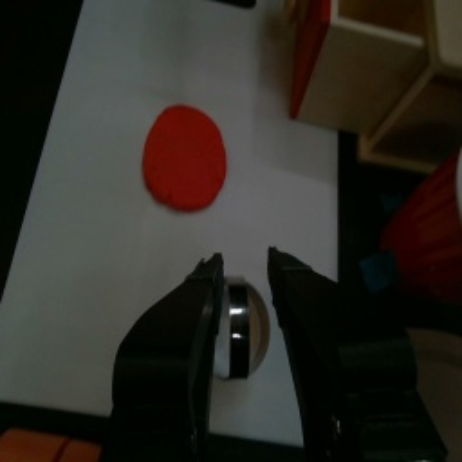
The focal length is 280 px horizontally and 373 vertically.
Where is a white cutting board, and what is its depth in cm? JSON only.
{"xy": [91, 273], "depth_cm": 21.9}
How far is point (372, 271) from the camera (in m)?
0.235
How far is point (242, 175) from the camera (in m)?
0.248
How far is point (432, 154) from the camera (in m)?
0.254
